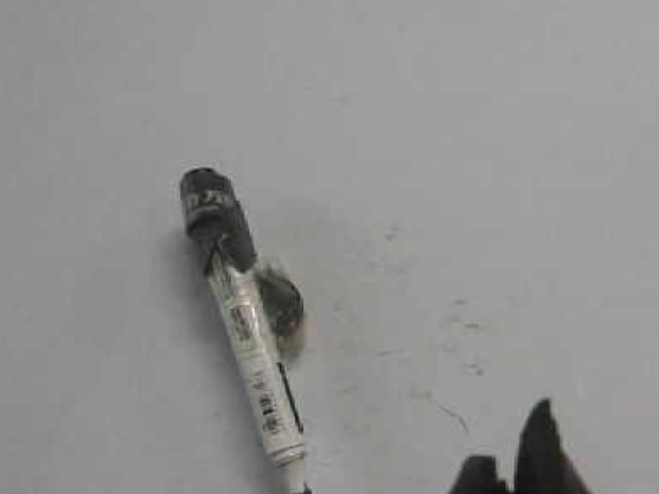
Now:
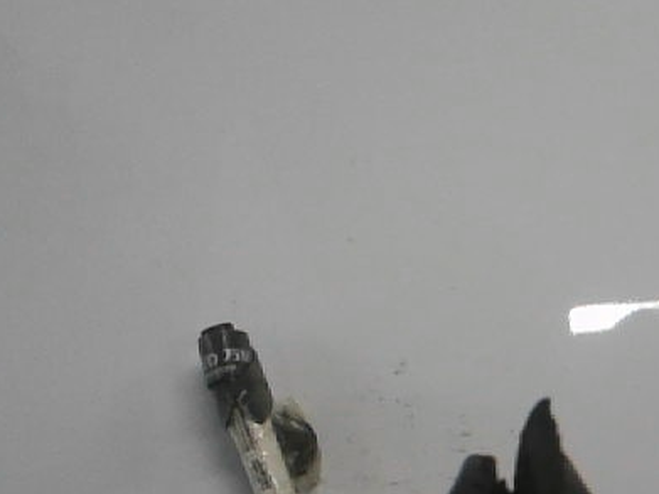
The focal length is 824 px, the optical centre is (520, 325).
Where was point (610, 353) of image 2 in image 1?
[617, 217]
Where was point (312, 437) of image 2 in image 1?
[298, 299]
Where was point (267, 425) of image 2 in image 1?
[248, 275]
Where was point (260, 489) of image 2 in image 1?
[238, 340]
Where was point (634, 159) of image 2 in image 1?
[641, 20]
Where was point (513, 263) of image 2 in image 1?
[513, 125]
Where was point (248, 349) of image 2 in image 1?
[231, 197]
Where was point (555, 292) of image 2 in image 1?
[558, 154]
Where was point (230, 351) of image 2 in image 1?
[211, 193]
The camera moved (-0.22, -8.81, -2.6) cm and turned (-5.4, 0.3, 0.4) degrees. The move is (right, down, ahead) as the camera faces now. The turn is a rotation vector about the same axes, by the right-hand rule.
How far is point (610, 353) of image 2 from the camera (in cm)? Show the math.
Same point in image 1: (617, 217)
Lens distortion: small
Corrected for the turn = (617, 217) rotated by (5.4, -0.3, -0.4) degrees = (613, 136)
Parallax in y = 136 − 353 = -217 px
Pixels from centre = 136 − 325 = -189 px
Depth = (focal length × move down − pixels from centre × move ahead) ÷ parallax = (824 × (-8.81) − (-189) × (-2.6)) ÷ (-217) = (-7259.44 − 491.4) ÷ (-217) = -7750.84 ÷ (-217) = 35.7 cm
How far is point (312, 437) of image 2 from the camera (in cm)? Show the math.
Same point in image 1: (298, 299)
Lens distortion: small
Corrected for the turn = (298, 299) rotated by (5.4, -0.3, -0.4) degrees = (291, 222)
Parallax in y = 222 − 437 = -215 px
Pixels from centre = 222 − 325 = -103 px
Depth = (focal length × move down − pixels from centre × move ahead) ÷ parallax = (824 × (-8.81) − (-103) × (-2.6)) ÷ (-215) = (-7259.44 − 267.8) ÷ (-215) = -7527.24 ÷ (-215) = 35.0 cm
